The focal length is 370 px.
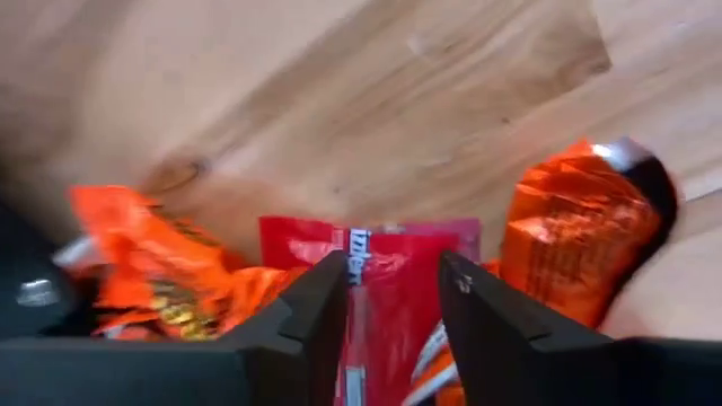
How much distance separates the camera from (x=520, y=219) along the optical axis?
0.086 metres

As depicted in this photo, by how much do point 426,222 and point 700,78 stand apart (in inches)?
2.91

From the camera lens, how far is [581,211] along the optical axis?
0.080m

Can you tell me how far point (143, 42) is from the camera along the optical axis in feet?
0.314

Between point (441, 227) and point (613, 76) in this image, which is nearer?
point (613, 76)

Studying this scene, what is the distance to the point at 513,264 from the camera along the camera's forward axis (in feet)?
0.292

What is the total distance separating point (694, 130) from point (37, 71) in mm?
177

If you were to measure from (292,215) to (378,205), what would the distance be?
0.091 feet

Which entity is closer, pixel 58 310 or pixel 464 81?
pixel 464 81

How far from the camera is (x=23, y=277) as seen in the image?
11.1cm

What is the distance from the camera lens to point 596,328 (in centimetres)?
9.1

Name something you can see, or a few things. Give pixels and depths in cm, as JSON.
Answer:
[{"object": "red wrapper", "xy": [388, 254], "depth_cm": 10.3}]

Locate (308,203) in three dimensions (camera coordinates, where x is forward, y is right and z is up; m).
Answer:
(0.114, -0.017, 0.001)

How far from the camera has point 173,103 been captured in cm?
10.3

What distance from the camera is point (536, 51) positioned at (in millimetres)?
86

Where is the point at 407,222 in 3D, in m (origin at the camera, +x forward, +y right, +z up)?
(0.113, 0.014, -0.005)

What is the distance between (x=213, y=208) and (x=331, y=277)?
0.185ft

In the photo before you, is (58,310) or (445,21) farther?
(58,310)
